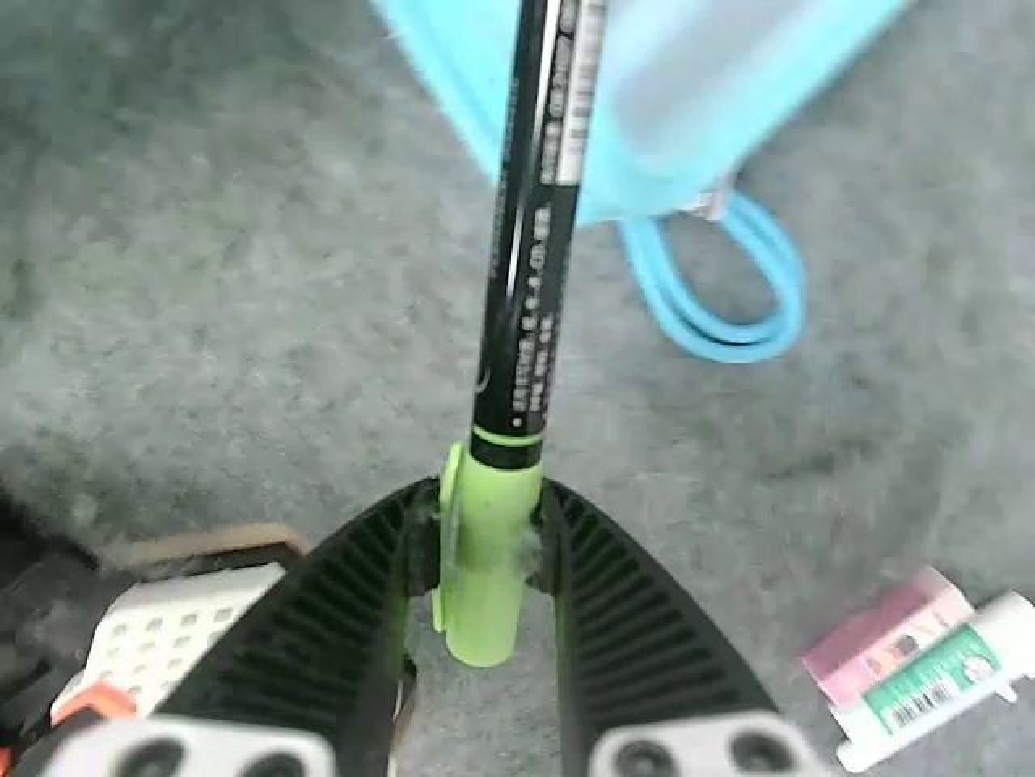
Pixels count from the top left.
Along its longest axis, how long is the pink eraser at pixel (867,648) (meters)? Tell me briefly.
Somewhere around 0.059 meters.

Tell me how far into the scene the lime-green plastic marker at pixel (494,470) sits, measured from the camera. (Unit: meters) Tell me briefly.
Depth: 0.122 meters.

